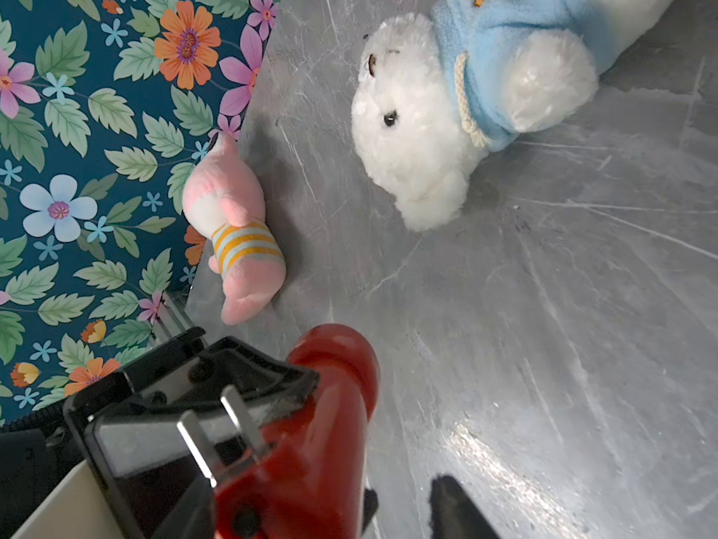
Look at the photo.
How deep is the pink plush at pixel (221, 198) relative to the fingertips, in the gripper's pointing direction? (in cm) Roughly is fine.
Roughly 37 cm.
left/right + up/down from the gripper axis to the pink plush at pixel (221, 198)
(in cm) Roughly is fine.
Left 10 cm, then down 6 cm.
